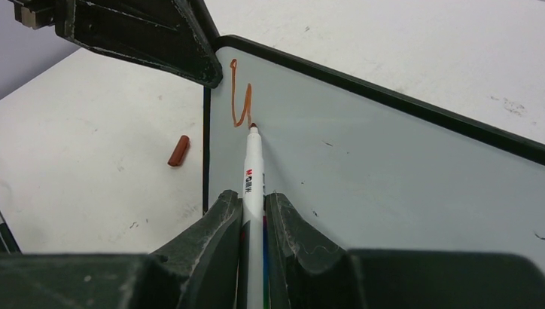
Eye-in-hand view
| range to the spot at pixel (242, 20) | 538 millimeters |
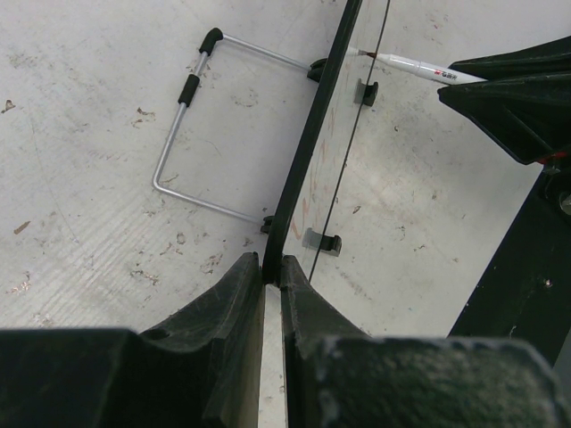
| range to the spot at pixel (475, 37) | 469 millimeters |
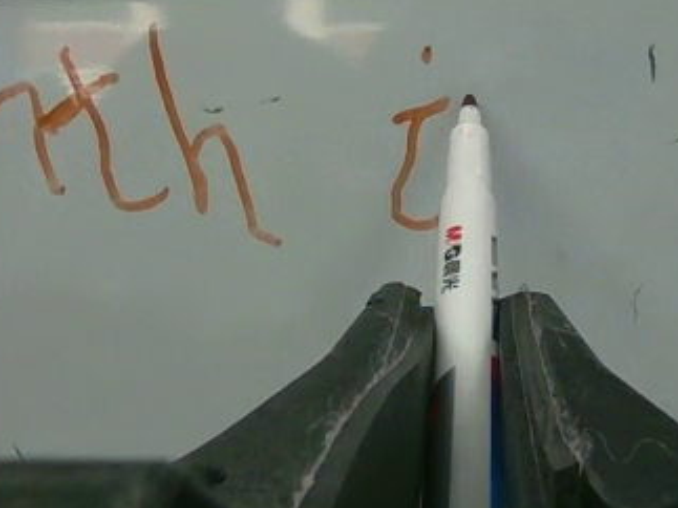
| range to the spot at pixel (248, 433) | 88 millimeters |
